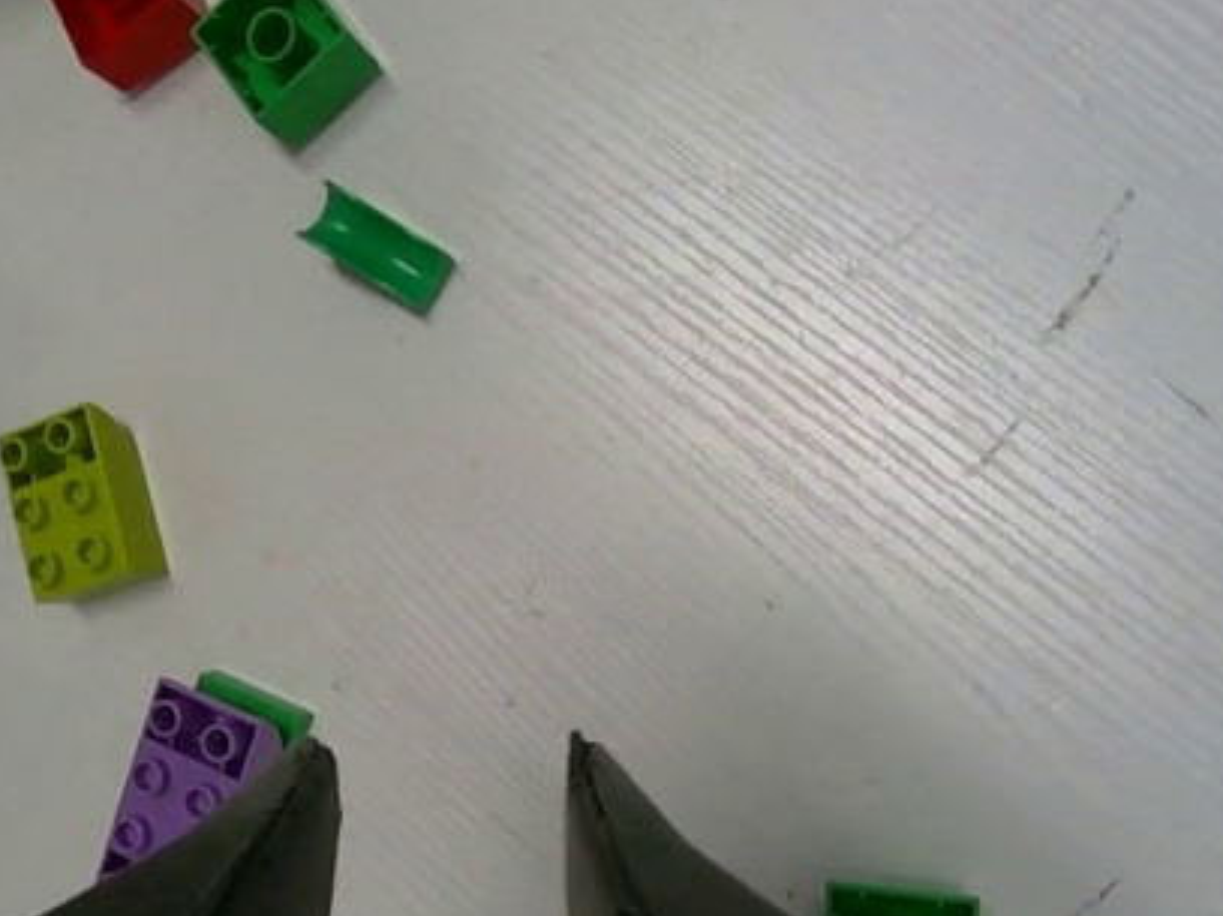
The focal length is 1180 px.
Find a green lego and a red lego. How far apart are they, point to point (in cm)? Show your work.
Green lego: at (82, 500), depth ≈ 31.0 cm
Red lego: at (127, 1), depth ≈ 30.3 cm
Offset in the image plane ≈ 13.0 cm
Depth offset = 31.0 − 30.3 = 0.7 cm
Straight-line distance = √(offset in the image plane² + depth offset²) = √(13.0² + 0.7²) = 13.0 cm
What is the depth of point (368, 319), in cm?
30.7
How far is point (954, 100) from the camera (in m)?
0.263
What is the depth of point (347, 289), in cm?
30.9
